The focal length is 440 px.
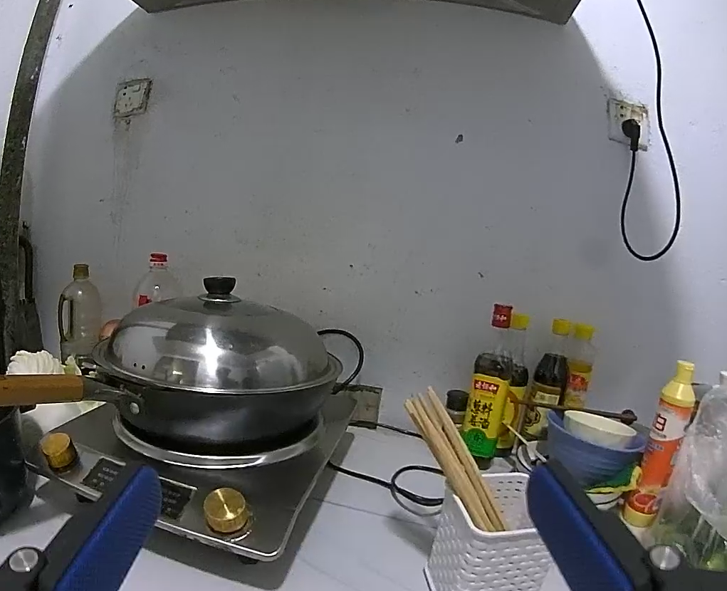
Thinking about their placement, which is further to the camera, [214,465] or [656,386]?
[656,386]

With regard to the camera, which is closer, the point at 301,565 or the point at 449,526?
the point at 449,526

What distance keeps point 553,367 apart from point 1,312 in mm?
1165

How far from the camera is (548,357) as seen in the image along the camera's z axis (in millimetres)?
691

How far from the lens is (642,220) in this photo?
2.310 ft

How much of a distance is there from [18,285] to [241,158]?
63.5 cm

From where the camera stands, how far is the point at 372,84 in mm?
748

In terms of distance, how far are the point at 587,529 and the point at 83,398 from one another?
0.429m

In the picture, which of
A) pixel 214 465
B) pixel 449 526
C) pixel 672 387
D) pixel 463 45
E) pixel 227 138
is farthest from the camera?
pixel 227 138

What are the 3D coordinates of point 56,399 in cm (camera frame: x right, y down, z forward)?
(-28.7, 9.1, 32.8)

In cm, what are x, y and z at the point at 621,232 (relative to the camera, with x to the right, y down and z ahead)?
(45.0, -11.9, 66.4)

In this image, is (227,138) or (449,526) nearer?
(449,526)

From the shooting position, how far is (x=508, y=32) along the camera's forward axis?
706mm

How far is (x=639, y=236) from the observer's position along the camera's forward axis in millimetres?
707

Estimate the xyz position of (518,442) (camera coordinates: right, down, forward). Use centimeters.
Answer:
(27.3, 25.1, 69.9)

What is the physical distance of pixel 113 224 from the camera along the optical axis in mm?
834

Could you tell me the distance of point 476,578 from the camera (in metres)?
0.305

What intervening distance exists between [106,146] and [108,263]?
271 millimetres

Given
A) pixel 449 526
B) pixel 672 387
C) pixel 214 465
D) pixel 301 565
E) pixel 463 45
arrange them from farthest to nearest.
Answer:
1. pixel 463 45
2. pixel 672 387
3. pixel 214 465
4. pixel 301 565
5. pixel 449 526

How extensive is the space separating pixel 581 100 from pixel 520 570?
0.778 meters

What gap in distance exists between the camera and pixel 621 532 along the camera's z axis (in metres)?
0.071

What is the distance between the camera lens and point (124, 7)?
789 mm

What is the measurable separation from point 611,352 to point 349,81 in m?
0.704
